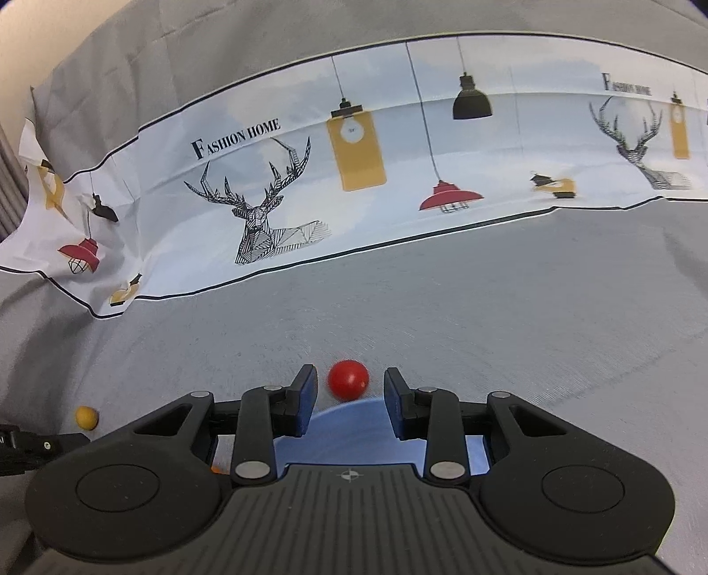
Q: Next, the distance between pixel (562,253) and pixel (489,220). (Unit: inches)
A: 3.6 inches
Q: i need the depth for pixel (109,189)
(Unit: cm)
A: 41.3 centimeters
